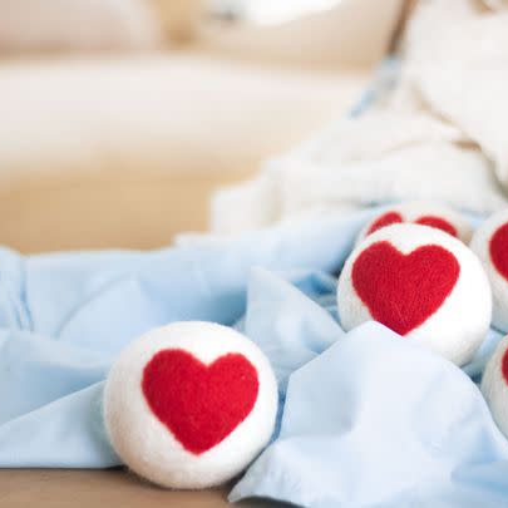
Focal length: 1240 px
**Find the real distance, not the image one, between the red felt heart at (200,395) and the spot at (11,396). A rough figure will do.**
6 inches.

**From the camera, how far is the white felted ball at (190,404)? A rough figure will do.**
19 inches.

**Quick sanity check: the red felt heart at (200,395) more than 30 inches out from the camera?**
Nope.

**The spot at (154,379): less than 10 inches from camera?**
Nope.

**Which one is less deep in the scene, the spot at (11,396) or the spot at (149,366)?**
The spot at (149,366).

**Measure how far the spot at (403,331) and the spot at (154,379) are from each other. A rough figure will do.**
5 inches.

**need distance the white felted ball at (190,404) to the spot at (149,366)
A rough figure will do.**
1 inch.

